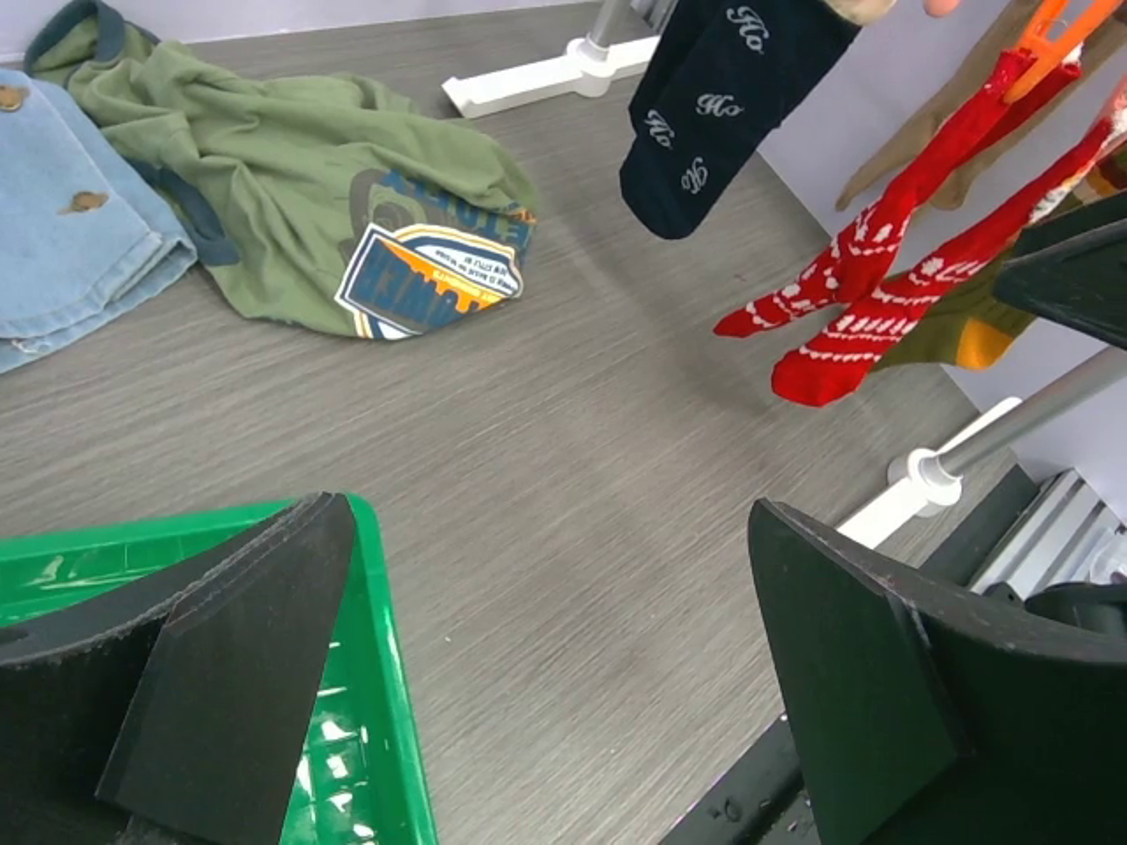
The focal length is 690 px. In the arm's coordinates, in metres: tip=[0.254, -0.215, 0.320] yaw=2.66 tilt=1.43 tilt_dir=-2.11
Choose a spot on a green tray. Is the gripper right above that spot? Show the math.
Green tray: pixel (379, 705)
Going straight down, the gripper lands at: (396, 698)
Offset right in the picture ~ -0.006 m
Offset up in the picture ~ -0.001 m
Picture right, in the arm's axes = (cos(yaw), sin(yaw)) = (cos(2.66), sin(2.66)) = (-0.886, 0.463)
Picture up, in the arm's axes = (-sin(yaw), cos(yaw)) = (-0.463, -0.886)
Move = offset right * picture right + offset up * picture up = -0.006 * (-0.886, 0.463) + (-0.001) * (-0.463, -0.886) = (0.006, -0.002) m
Target = tip + move = (0.254, -0.215) + (0.006, -0.002) = (0.260, -0.217) m
Distance to move = sqrt(0.006**2 + (-0.002)**2) = 0.006 m
Lined up (within 0.02 m)? 0.006 < 0.02, so yes
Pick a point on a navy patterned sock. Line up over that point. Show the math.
Navy patterned sock: pixel (714, 97)
Going straight down, the gripper lands at: (396, 698)
Offset right in the picture ~ 0.143 m
Offset up in the picture ~ 0.349 m
Picture right, in the arm's axes = (cos(yaw), sin(yaw)) = (cos(2.66), sin(2.66)) = (-0.886, 0.463)
Picture up, in the arm's axes = (-sin(yaw), cos(yaw)) = (-0.463, -0.886)
Move = offset right * picture right + offset up * picture up = 0.143 * (-0.886, 0.463) + 0.349 * (-0.463, -0.886) = (-0.288, -0.243) m
Target = tip + move = (0.254, -0.215) + (-0.288, -0.243) = (-0.034, -0.458) m
Distance to move = sqrt((-0.288)**2 + (-0.243)**2) = 0.377 m
Lined up before the move (within 0.02 m)? 0.377 >= 0.02, so no
